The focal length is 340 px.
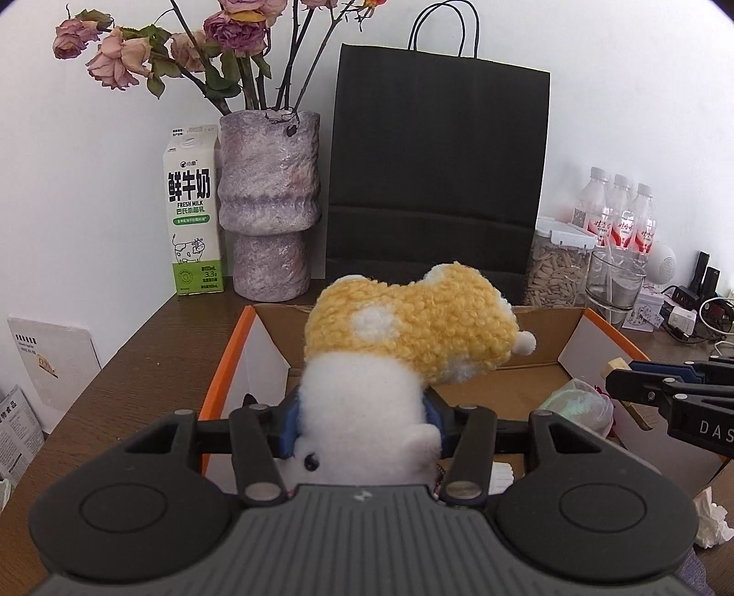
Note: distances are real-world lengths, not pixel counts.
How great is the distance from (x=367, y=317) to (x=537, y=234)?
342 millimetres

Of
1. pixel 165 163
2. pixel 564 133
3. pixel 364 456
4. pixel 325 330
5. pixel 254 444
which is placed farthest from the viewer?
pixel 564 133

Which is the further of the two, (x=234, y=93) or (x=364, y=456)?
(x=234, y=93)

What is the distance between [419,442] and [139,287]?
0.624 m

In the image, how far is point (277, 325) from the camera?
0.276m

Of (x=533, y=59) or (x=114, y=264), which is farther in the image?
(x=114, y=264)

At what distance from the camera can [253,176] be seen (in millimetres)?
346

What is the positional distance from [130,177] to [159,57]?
0.275m

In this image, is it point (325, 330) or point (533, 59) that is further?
point (533, 59)

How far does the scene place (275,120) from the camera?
1.055ft

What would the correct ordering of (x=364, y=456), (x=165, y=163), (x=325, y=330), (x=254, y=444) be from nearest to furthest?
(x=254, y=444), (x=364, y=456), (x=325, y=330), (x=165, y=163)

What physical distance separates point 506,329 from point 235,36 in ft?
1.065

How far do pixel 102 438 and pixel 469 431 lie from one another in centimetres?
27.5

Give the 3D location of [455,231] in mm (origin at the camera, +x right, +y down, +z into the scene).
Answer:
(108, -89, 387)

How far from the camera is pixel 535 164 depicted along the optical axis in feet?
1.112

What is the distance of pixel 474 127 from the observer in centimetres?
33.5

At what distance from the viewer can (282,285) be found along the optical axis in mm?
425

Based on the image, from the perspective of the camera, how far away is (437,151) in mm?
350

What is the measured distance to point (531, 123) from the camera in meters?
0.318

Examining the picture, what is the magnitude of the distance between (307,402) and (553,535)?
0.091m

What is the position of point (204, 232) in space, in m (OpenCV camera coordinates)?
(-0.209, -0.098, 0.407)

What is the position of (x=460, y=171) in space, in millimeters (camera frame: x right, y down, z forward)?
(110, -154, 357)

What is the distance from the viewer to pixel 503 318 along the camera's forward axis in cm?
14.4
